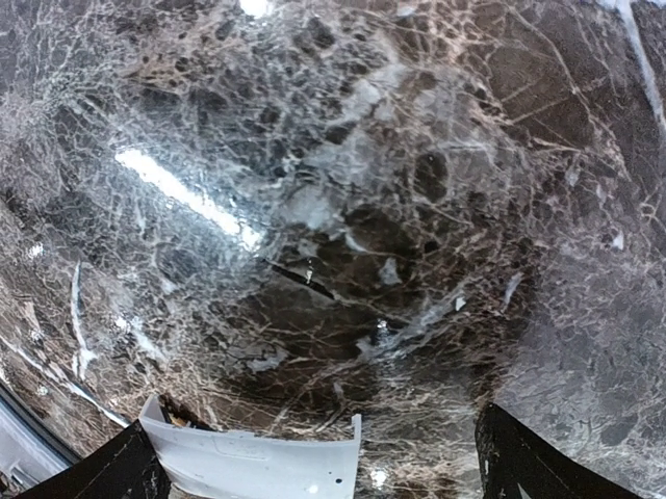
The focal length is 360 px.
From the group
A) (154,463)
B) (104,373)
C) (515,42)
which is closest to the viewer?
(515,42)

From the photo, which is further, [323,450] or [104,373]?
[104,373]

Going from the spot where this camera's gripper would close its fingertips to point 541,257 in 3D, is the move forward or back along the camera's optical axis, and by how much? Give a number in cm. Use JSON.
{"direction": "back", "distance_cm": 2.0}

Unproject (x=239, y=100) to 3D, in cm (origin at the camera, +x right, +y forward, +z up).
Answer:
(-1.9, 7.6, 3.5)

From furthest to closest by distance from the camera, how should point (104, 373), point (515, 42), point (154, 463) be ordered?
point (104, 373)
point (154, 463)
point (515, 42)

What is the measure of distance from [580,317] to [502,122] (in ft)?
0.182

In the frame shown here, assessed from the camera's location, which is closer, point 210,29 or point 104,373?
point 210,29

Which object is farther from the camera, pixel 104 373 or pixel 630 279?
pixel 104 373

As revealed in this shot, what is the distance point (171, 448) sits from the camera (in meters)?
0.079

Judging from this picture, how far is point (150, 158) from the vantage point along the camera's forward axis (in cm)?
8.6

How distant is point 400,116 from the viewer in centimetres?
7.0

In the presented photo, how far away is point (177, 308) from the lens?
0.103 meters

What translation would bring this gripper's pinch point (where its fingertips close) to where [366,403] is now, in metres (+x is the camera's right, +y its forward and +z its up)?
(0.013, 0.008, 0.005)

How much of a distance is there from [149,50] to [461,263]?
95 millimetres

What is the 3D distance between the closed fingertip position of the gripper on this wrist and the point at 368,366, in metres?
0.023

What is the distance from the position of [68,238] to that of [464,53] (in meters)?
0.132

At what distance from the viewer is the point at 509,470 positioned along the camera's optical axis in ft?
0.238

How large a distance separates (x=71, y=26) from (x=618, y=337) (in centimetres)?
18.7

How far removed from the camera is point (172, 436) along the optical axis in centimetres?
7.7

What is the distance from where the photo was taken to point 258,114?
76 millimetres

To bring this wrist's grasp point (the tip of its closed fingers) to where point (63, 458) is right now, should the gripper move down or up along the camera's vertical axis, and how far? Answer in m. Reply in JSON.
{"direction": "down", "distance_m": 0.119}

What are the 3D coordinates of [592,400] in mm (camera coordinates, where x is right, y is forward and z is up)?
(87, 85, -48)

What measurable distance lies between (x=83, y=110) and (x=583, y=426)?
191 mm

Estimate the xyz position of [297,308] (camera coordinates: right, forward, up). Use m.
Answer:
(-0.007, 0.093, -0.015)

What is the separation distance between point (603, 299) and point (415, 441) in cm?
7.3

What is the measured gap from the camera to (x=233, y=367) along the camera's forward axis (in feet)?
0.351

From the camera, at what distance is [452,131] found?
0.069m
